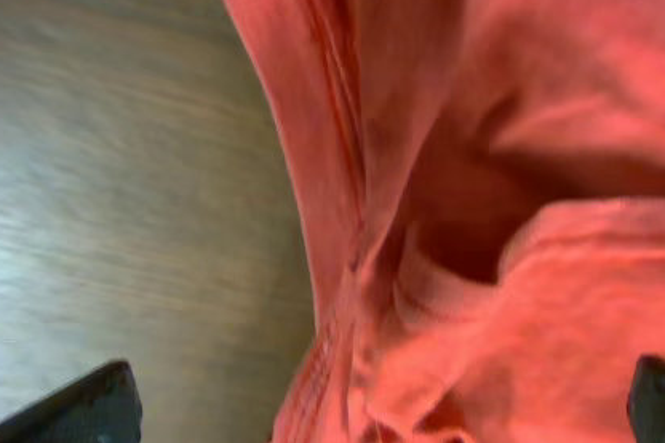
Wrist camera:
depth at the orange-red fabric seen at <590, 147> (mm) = 135
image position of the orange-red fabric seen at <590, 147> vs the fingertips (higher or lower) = higher
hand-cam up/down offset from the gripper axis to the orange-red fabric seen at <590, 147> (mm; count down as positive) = -26
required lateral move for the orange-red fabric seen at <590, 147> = right
